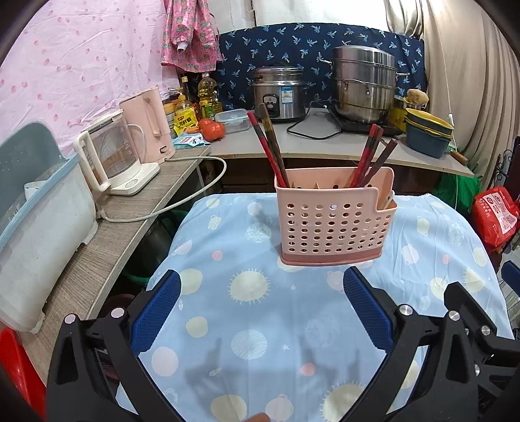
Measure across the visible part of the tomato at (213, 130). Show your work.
Real span: about 8.7 cm
Opposite edges: (202, 134), (224, 127)
Apparent span = sqrt((224 - 202)^2 + (134 - 127)^2) = 23 px
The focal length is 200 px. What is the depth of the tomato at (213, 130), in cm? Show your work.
Distance from the camera = focal length * real span / apparent span = 200 * 8.7 / 23 = 75.7 cm
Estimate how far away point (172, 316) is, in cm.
26.5
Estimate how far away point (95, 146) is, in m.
0.364
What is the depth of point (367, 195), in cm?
23.3
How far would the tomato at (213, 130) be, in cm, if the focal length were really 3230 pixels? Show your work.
Distance from the camera = focal length * real span / apparent span = 3230 * 8.7 / 23 = 1221.8 cm
